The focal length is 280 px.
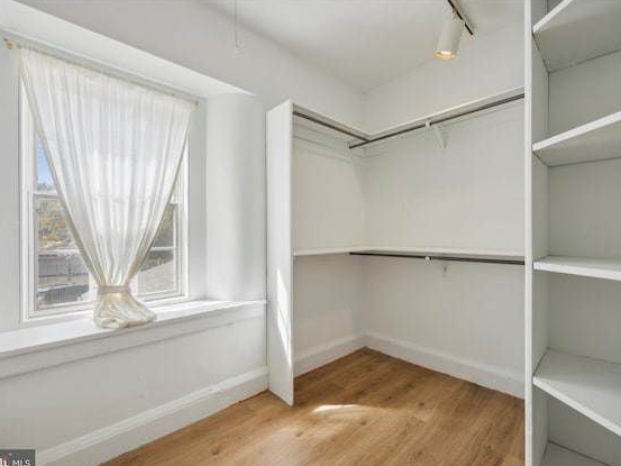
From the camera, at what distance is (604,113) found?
1129 millimetres

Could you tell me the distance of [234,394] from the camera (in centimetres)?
204

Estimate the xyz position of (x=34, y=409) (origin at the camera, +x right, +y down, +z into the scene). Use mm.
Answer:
(-1327, 850, 1389)

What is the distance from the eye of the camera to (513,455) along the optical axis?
1516 millimetres

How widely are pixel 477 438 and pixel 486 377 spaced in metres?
0.66

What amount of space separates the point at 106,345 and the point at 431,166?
8.78 feet

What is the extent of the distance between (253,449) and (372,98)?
317 cm

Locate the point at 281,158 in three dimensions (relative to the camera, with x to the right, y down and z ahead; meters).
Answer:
(-0.21, -0.54, 2.08)

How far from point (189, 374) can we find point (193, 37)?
2.21 meters

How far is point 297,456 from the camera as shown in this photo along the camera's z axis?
1554mm

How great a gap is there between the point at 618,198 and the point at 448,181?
132 cm

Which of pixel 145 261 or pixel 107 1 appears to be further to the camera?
pixel 145 261

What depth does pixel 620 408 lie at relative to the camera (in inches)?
34.4

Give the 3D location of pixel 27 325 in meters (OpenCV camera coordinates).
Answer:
(-1.57, 0.51, 1.61)

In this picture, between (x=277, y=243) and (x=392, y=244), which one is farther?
(x=392, y=244)

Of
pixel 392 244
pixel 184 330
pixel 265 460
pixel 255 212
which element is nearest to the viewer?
pixel 265 460

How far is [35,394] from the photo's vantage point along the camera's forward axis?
139 cm

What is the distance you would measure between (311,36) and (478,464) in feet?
9.88

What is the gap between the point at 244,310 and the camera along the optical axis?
6.95 ft

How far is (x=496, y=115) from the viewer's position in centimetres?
213

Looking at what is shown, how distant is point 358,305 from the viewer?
303 cm

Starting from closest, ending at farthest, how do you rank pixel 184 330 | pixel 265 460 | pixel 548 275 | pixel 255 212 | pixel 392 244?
pixel 548 275
pixel 265 460
pixel 184 330
pixel 255 212
pixel 392 244
